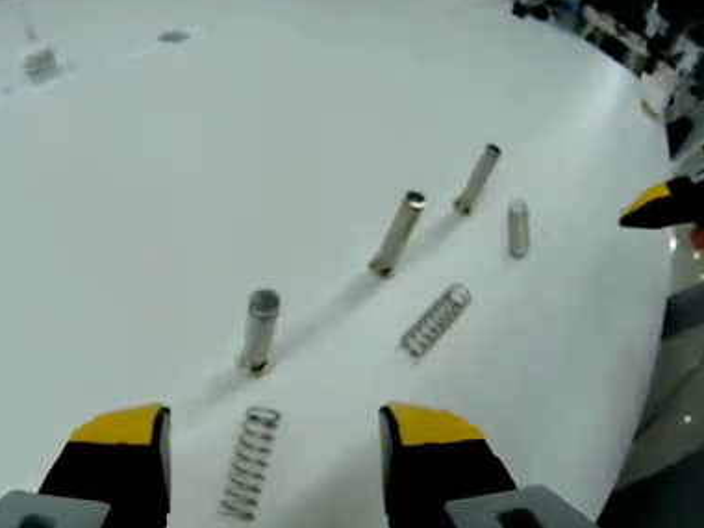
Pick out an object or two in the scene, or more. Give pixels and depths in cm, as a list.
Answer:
- white table [2,256]: 16.8 cm

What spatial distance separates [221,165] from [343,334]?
14.9 cm

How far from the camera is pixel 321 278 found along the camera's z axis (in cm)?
22.5

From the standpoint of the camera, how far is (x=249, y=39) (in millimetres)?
410

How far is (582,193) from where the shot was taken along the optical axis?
1.227 ft

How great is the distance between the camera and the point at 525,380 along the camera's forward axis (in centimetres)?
21.8

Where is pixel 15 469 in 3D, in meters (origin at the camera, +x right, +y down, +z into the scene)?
(-0.144, 0.102, 0.112)

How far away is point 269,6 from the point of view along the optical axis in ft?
1.67

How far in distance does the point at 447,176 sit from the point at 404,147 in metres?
0.05

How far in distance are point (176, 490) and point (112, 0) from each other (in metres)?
0.70

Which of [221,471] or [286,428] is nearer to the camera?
[221,471]

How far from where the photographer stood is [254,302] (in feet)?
0.46

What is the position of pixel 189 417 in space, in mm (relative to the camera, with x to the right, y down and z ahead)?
(-70, 72, 159)

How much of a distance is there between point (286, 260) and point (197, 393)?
9.3 centimetres

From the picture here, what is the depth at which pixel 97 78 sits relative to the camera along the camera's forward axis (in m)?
0.30

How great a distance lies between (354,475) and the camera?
0.16 meters

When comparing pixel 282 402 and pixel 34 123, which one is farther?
pixel 34 123

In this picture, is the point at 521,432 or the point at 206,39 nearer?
the point at 521,432
